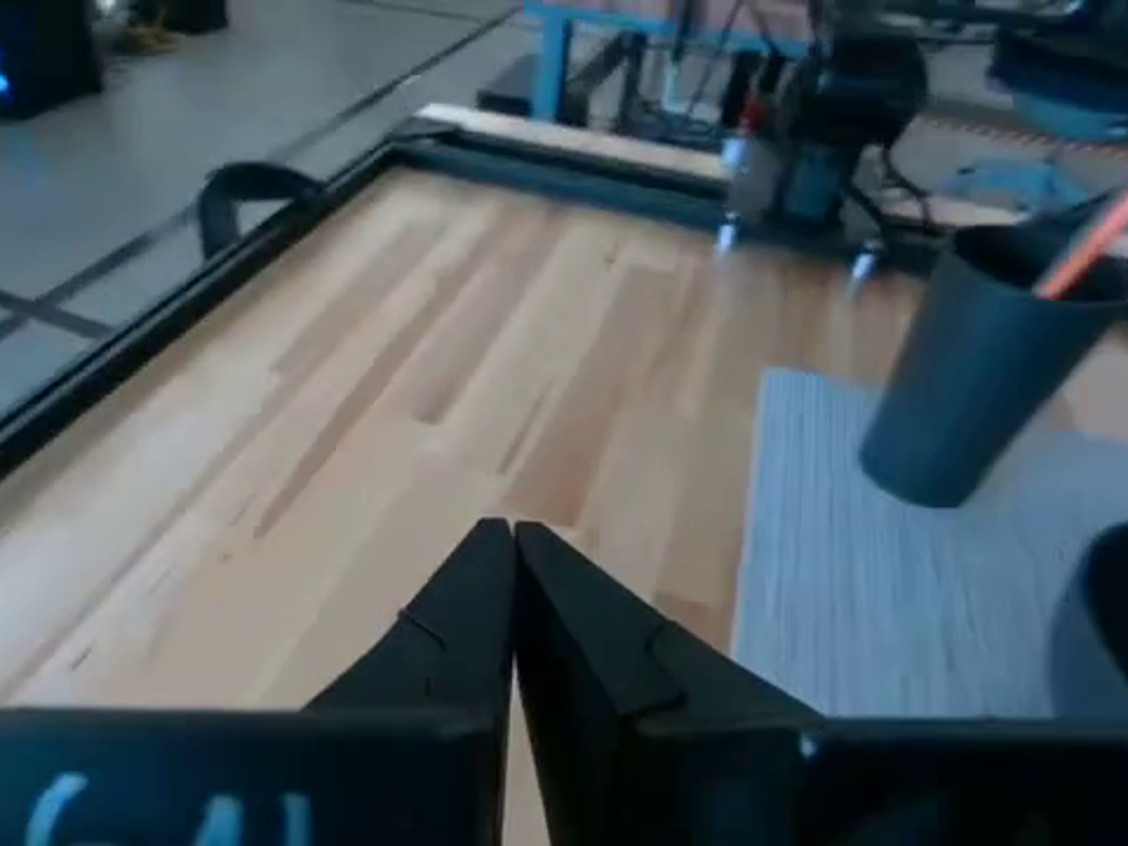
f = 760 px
What would you say the width of the dark cup at (999, 341) is? [inches] 2.7 inches
Tell me the distance from the viewpoint to the dark cup at (999, 341). [inches] 13.2 inches
